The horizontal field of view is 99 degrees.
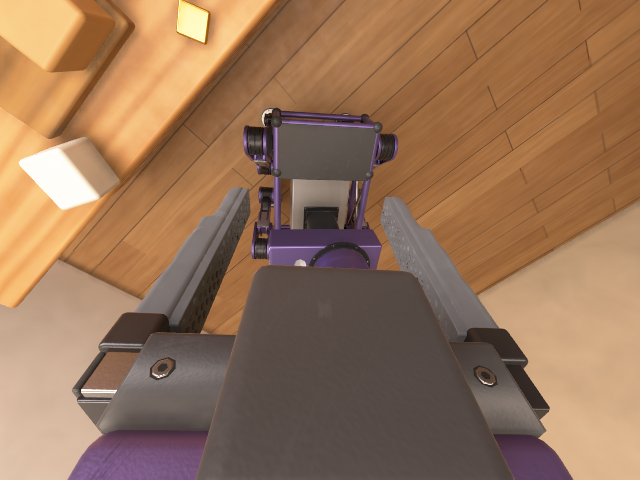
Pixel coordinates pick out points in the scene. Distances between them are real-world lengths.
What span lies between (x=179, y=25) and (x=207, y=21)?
0.150 ft

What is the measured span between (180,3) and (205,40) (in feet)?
0.178

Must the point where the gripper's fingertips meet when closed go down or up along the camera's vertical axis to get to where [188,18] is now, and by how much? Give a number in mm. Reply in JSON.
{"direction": "up", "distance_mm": 337}

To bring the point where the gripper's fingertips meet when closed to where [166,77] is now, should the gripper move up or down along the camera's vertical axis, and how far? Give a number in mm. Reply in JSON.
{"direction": "up", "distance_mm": 271}

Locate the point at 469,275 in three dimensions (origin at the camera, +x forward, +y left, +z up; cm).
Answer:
(206.3, -113.1, -26.9)

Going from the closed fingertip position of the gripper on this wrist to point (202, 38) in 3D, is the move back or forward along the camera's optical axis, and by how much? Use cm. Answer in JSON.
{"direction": "forward", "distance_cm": 29.1}

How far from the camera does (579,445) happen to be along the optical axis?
1405 mm

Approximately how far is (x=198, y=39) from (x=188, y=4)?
0.148 ft

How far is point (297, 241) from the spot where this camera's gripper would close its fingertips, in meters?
0.480

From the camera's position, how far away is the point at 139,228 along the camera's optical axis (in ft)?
4.927

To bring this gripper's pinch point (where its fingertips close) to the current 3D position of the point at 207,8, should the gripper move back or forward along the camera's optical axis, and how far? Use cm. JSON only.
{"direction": "forward", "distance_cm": 28.0}

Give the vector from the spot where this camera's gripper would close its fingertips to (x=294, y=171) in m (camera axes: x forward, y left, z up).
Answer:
(0.696, 0.079, 0.195)

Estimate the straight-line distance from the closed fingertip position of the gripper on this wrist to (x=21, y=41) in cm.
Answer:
48.2

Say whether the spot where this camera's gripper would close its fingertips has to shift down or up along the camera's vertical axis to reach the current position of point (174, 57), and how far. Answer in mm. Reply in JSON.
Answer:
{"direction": "up", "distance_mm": 297}

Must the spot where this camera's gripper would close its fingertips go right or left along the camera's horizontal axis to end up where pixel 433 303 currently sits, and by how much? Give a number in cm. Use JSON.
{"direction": "right", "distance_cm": 4.2}

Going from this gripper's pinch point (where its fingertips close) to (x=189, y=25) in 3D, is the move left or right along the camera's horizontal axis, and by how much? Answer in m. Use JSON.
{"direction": "left", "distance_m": 0.212}

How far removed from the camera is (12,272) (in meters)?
0.665

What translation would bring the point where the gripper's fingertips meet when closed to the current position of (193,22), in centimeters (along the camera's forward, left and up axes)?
(27.8, 20.5, 33.4)

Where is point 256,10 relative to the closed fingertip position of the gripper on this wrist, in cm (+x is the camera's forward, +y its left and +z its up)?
(28.9, 10.4, 36.2)

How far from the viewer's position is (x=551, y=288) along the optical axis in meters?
1.899
